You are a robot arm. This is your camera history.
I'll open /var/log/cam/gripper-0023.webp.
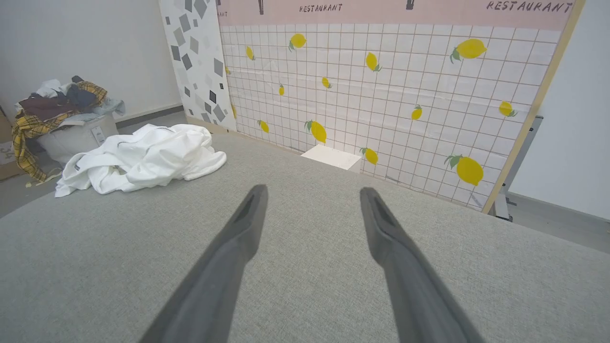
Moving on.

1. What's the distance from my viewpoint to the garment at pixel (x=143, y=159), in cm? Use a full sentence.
The depth at the garment at pixel (x=143, y=159) is 36.8 cm.
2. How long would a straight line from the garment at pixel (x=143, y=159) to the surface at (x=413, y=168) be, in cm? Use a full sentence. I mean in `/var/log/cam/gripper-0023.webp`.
From the garment at pixel (x=143, y=159) to the surface at (x=413, y=168) it is 82.6 cm.
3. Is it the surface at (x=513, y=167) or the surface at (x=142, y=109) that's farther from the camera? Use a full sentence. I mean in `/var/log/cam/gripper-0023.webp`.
Checking the surface at (x=513, y=167) against the surface at (x=142, y=109), the farther from the camera turns out to be the surface at (x=142, y=109).
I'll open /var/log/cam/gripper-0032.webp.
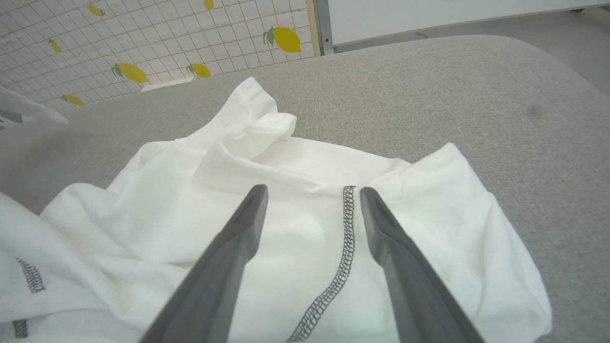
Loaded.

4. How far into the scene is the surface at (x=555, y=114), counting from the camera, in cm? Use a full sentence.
Looking through the camera, the surface at (x=555, y=114) is about 21.7 cm away.
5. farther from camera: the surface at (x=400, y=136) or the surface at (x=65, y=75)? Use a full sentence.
Checking the surface at (x=400, y=136) against the surface at (x=65, y=75), the farther from the camera turns out to be the surface at (x=65, y=75).
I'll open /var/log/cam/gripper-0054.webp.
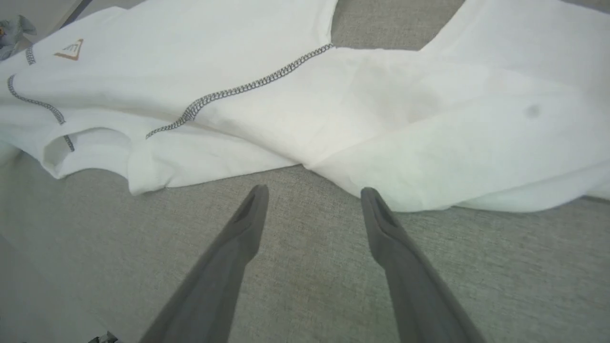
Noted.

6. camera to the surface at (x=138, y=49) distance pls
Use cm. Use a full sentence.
Seen from the camera, the surface at (x=138, y=49) lies at a depth of 20.3 cm.
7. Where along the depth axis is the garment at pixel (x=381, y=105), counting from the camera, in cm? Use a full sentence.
The distance from the camera to the garment at pixel (x=381, y=105) is 13.9 cm.
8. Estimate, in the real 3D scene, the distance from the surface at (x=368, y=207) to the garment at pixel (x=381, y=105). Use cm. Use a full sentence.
distance from the surface at (x=368, y=207) to the garment at pixel (x=381, y=105) is roughly 7.3 cm
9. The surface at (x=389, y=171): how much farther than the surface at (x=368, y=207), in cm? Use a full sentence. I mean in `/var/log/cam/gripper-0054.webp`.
With the surface at (x=368, y=207) set to zero depth, the surface at (x=389, y=171) sits at 2.7 cm.
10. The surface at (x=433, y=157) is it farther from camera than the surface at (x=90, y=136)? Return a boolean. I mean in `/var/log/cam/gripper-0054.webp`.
False
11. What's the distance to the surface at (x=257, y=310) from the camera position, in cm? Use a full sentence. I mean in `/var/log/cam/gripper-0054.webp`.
The picture puts the surface at (x=257, y=310) at a depth of 12.8 cm.
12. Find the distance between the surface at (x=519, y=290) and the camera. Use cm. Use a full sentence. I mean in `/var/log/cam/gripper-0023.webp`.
By my estimate, the surface at (x=519, y=290) is 23.8 cm from the camera.
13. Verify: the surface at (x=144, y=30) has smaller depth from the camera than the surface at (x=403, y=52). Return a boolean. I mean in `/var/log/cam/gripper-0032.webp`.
False
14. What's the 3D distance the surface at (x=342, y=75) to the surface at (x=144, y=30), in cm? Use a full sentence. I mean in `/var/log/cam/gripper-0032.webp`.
The direct distance between the surface at (x=342, y=75) and the surface at (x=144, y=30) works out to 79.7 cm.
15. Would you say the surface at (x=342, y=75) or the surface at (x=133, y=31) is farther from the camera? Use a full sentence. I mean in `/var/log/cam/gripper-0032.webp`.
In terms of distance to the camera, between the surface at (x=342, y=75) and the surface at (x=133, y=31) the larger belongs to the surface at (x=133, y=31).
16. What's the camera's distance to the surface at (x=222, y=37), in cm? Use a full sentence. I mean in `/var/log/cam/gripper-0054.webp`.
Relative to the camera, the surface at (x=222, y=37) sits at a depth of 19.3 cm.
